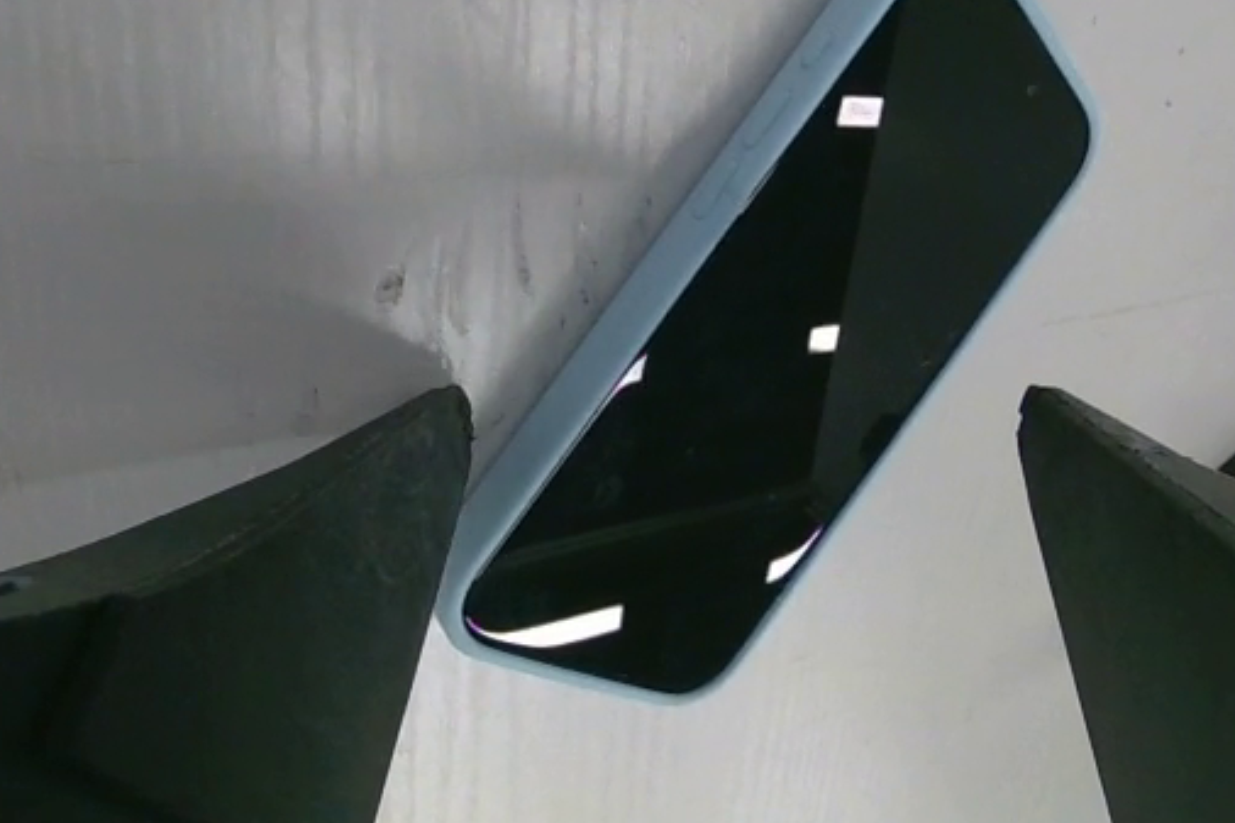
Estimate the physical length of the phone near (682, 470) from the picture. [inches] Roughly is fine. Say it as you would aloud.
Six inches

